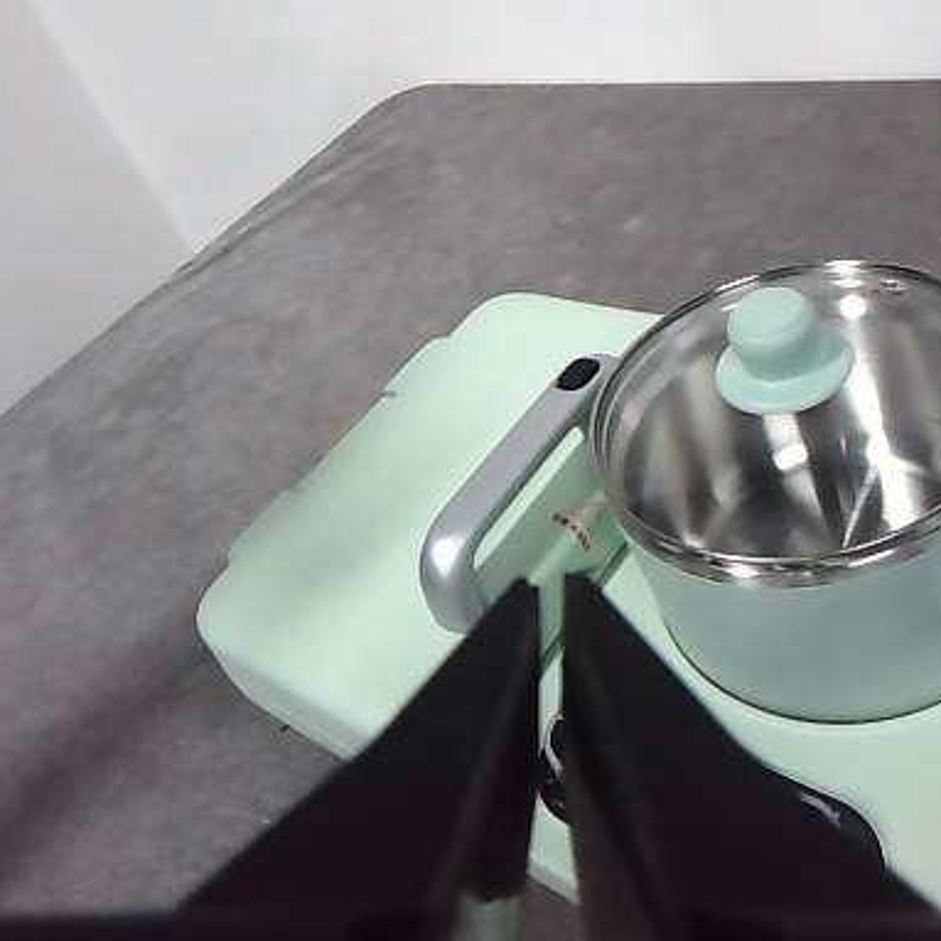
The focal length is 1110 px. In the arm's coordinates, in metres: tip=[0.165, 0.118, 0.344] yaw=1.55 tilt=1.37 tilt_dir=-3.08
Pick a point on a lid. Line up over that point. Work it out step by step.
Lid: at (814, 411)
Spot straight below the gripper: below the image
Offset right in the image ≈ 0.038 m
Offset up in the image ≈ 0.241 m
Image right, in the arm's axes = (cos(yaw), sin(yaw)) = (cos(1.55), sin(1.55)) = (0.021, 1.000)
Image up, in the arm's axes = (-sin(yaw), cos(yaw)) = (-1.000, 0.021)
Move = offset right × image right + offset up × image up = 0.038 × (0.021, 1.000) + 0.241 × (-1.000, 0.021) = (-0.240, 0.043) m
Target = tip + move = (0.165, 0.118) + (-0.240, 0.043) = (-0.075, 0.161) m
Distance to move = √((-0.240)² + 0.043²) = 0.244 m
Lined up to begin with (within 0.02 m)? 0.244 ≥ 0.02, so no
